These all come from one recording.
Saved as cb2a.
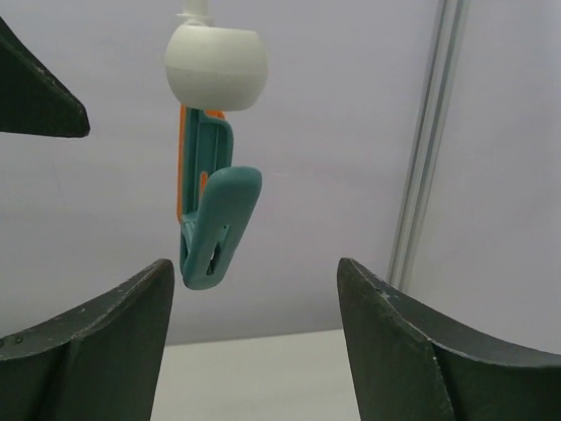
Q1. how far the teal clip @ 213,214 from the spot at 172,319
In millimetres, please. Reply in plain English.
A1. Just about 583mm.

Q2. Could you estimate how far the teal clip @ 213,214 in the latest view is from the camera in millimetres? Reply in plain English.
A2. I'd say 113mm.

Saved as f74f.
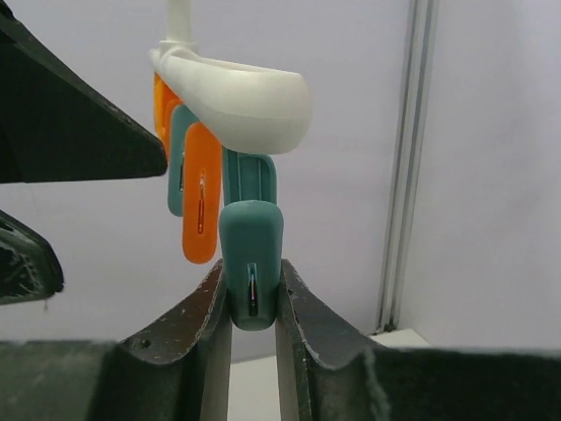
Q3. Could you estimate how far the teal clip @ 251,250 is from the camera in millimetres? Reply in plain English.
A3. Depth: 115mm.

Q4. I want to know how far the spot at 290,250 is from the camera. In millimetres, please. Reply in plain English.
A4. 648mm or so.

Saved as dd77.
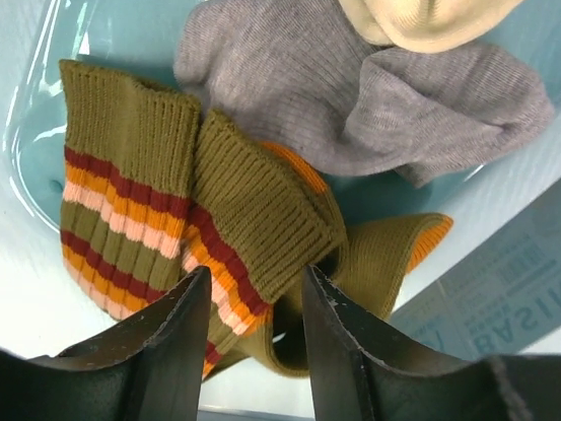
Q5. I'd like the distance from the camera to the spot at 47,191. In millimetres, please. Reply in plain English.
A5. Depth: 209mm.

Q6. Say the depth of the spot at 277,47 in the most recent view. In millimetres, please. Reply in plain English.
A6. Roughly 140mm from the viewpoint.

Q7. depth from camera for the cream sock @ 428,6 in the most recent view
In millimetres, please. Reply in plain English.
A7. 121mm from the camera.

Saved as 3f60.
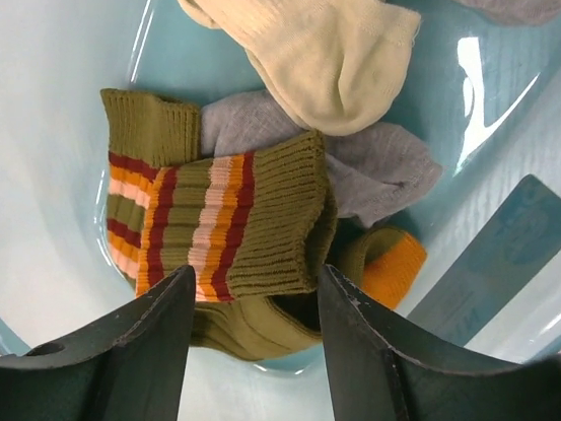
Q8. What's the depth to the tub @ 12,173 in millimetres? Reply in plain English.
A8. Roughly 300mm.

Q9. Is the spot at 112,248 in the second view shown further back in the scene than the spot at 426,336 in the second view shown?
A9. No

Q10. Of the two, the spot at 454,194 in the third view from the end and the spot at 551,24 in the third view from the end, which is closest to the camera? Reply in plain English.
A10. Going with the spot at 551,24 in the third view from the end.

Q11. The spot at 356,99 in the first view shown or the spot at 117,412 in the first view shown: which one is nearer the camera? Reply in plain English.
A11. The spot at 117,412 in the first view shown.

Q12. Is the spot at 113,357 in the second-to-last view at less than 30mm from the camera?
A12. No

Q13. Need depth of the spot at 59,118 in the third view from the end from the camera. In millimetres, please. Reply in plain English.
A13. Looks like 138mm.

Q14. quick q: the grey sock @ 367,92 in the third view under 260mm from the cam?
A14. Yes

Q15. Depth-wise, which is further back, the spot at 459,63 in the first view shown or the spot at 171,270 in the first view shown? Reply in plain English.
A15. The spot at 459,63 in the first view shown, by depth.

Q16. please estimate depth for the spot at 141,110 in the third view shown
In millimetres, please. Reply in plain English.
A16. I'd estimate 152mm.

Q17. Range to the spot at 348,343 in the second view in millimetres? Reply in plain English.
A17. It's 77mm away.

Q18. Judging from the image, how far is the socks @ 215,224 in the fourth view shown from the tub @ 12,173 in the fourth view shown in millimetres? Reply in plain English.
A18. Estimated: 210mm.

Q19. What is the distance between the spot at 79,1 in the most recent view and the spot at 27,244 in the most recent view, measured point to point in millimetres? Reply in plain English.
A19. They're about 207mm apart.

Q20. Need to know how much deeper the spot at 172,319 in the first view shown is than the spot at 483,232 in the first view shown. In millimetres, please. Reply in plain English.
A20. Looks like 95mm.

